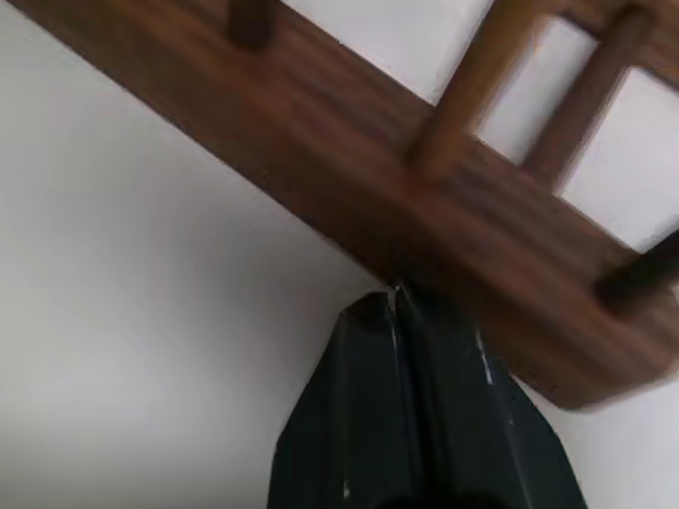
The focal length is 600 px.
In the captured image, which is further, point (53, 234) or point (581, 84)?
point (581, 84)

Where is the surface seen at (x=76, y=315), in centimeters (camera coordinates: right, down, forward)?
(-4.4, 1.0, 9.8)

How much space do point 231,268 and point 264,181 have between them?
18 mm

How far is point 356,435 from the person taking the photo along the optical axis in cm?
6.1

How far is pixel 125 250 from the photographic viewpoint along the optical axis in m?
0.10

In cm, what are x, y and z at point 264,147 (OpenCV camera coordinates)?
(-1.3, -1.8, 10.4)

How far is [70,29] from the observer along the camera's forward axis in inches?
4.52

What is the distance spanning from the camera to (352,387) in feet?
0.22

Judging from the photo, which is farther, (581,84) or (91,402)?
(581,84)

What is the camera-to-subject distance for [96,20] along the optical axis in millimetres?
108

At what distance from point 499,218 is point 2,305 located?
0.08m

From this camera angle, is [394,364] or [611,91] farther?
[611,91]

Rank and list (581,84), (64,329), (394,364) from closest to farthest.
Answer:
1. (394,364)
2. (64,329)
3. (581,84)

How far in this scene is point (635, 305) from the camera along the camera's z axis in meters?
0.09

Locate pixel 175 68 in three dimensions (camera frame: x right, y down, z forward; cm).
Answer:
(-2.9, -3.2, 10.4)

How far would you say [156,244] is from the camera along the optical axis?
106 mm

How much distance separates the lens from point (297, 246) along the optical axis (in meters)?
0.11

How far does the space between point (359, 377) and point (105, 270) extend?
56mm

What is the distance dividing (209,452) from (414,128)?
62 mm

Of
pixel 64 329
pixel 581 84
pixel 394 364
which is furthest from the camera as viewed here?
pixel 581 84

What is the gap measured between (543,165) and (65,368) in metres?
0.10

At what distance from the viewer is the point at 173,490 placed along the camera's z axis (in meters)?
0.09
